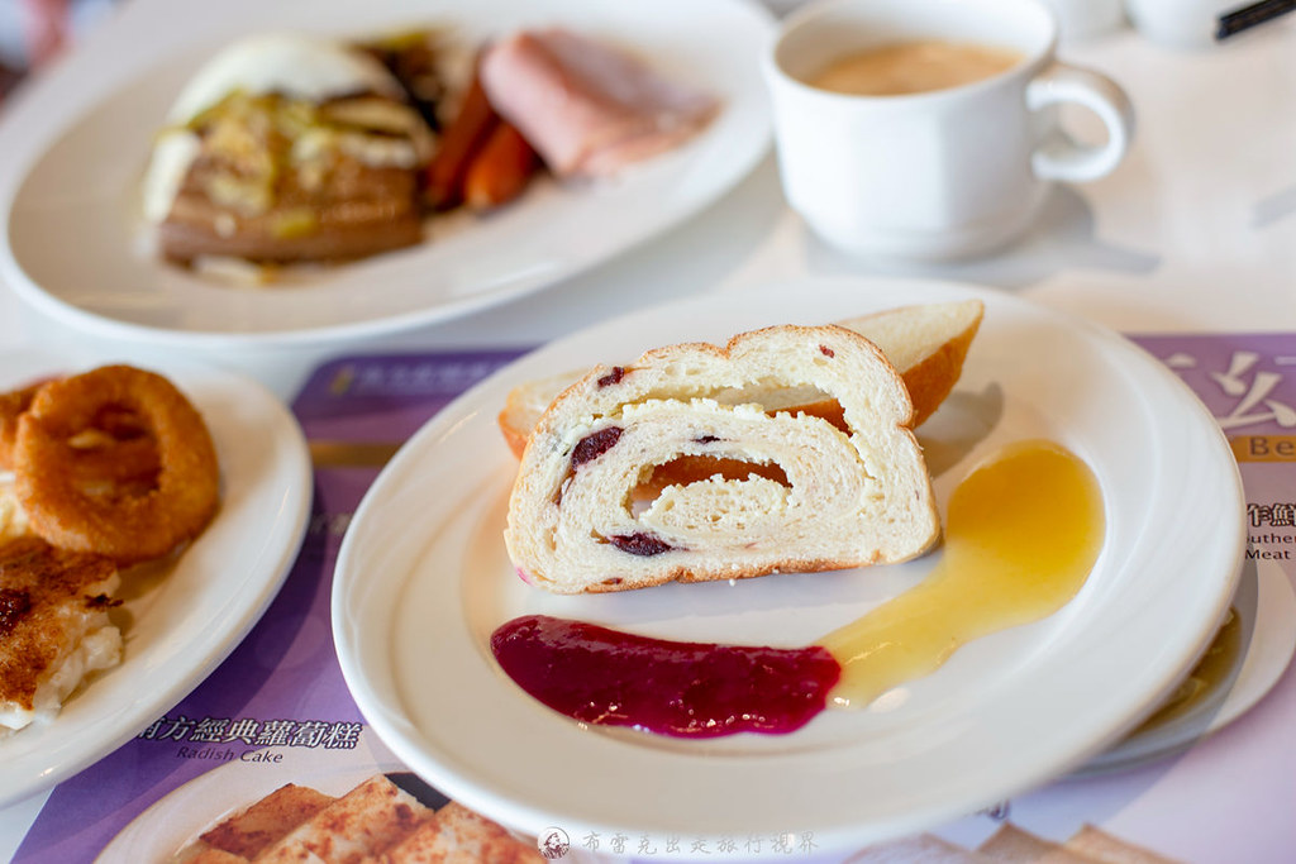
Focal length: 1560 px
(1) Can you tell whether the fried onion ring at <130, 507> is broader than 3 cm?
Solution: Yep
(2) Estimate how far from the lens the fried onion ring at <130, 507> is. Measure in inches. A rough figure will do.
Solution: 16 in.
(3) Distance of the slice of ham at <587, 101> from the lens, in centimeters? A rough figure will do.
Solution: Roughly 55 cm from the viewpoint.
